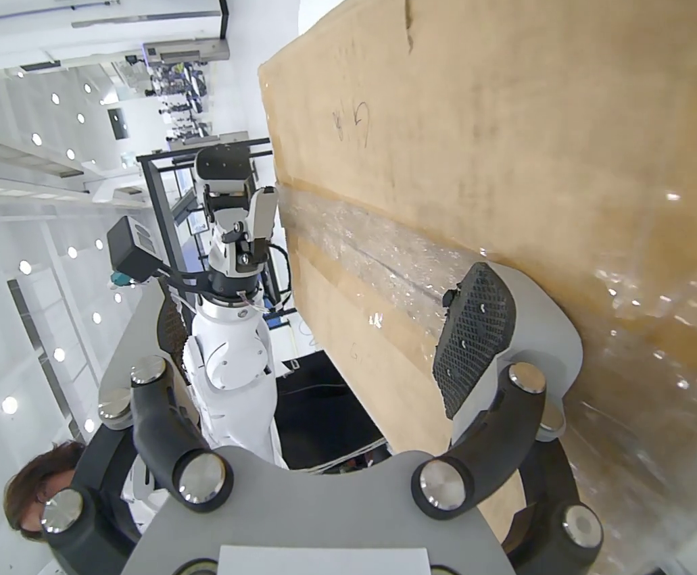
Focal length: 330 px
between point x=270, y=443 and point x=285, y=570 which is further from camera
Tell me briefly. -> Of point x=270, y=443 and point x=285, y=570, the more remote from the camera is point x=270, y=443.
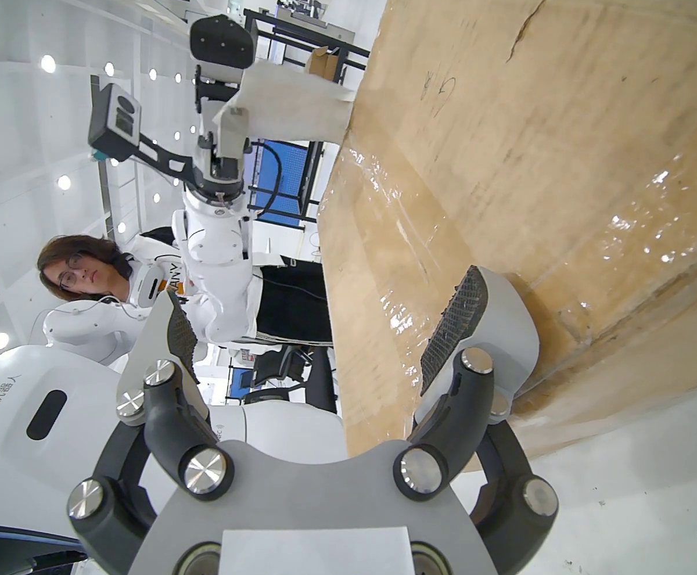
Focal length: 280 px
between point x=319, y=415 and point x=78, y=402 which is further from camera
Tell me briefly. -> Of point x=319, y=415 and point x=78, y=402, the more remote from the camera is point x=319, y=415.
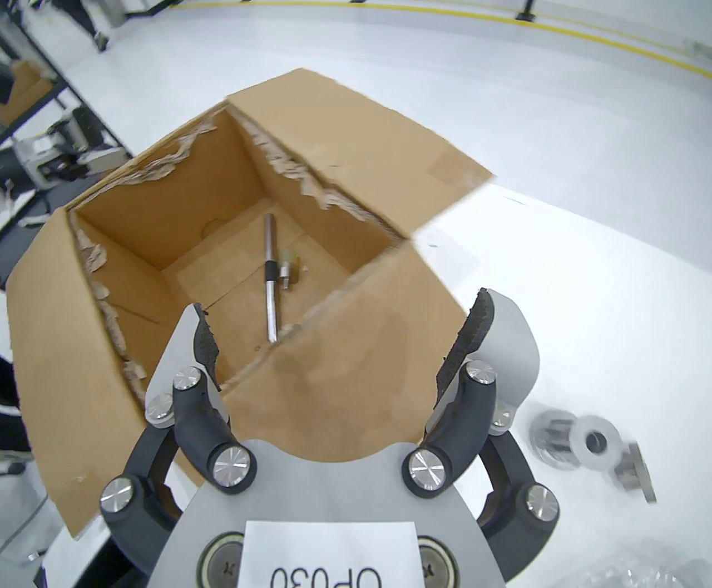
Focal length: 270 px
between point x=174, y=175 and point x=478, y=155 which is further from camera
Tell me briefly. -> Of point x=174, y=175 and point x=478, y=155, the more remote from the camera is point x=478, y=155.
